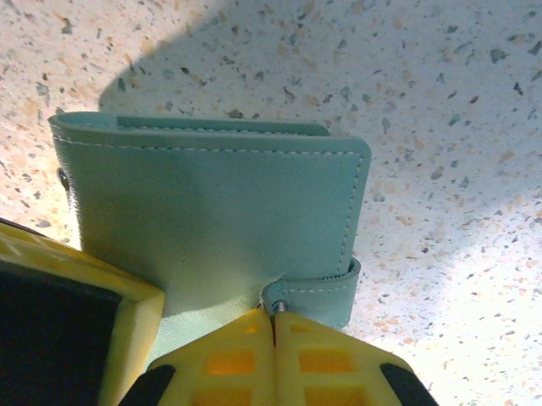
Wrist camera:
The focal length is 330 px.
> Is point 471,203 or is point 236,323 the farther one from the camera?
point 471,203
> From the camera, how far is point 248,339, in mm? Leave out the unit.
73
> what is distance of point 193,372 to the camera
[mm] Leave out the unit.
61
> distance from camera to point 205,170, in mm? Leave out the unit.
80
